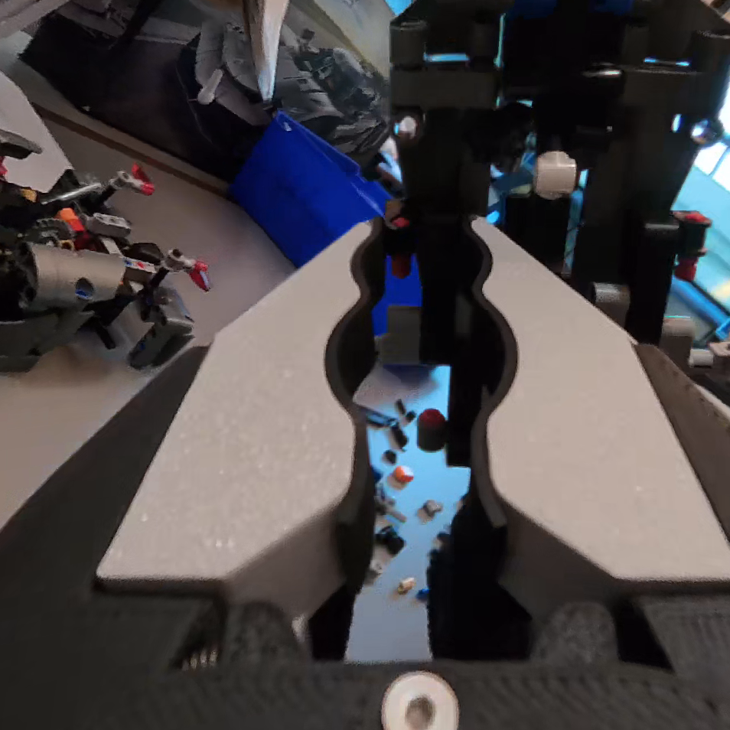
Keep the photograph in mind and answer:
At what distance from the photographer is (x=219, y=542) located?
0.233ft

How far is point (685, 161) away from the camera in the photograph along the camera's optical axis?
120mm

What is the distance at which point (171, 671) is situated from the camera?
0.201 feet

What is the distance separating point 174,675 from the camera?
0.188 ft

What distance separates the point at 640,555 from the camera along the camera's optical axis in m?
0.065

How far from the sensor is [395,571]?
0.350 m

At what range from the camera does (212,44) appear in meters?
0.545

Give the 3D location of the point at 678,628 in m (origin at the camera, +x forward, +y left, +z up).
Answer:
(0.060, -0.030, -0.025)

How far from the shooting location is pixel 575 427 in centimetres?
7.9

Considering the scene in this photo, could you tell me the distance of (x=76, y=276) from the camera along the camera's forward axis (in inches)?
9.86
